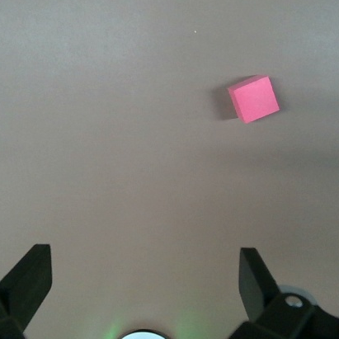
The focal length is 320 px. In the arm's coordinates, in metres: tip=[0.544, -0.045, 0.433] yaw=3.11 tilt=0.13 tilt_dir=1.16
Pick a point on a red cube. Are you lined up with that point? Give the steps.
Red cube: at (253, 99)
Where the gripper would land: (171, 129)
Error right in the picture ≈ 0.135 m
Error up in the picture ≈ 0.057 m
Picture right, in the arm's axes = (cos(yaw), sin(yaw)) = (cos(3.11), sin(3.11)) = (-1.000, 0.032)
Picture up, in the arm's axes = (-sin(yaw), cos(yaw)) = (-0.032, -1.000)
Move = error right · picture right + error up · picture up = 0.135 · (-1.000, 0.032) + 0.057 · (-0.032, -1.000) = (-0.137, -0.053) m
New position = tip + move = (0.544, -0.045) + (-0.137, -0.053) = (0.407, -0.098) m
Distance to move = √((-0.137)² + (-0.053)²) = 0.147 m
Lined up (within 0.02 m)? 0.147 ≥ 0.02, so no
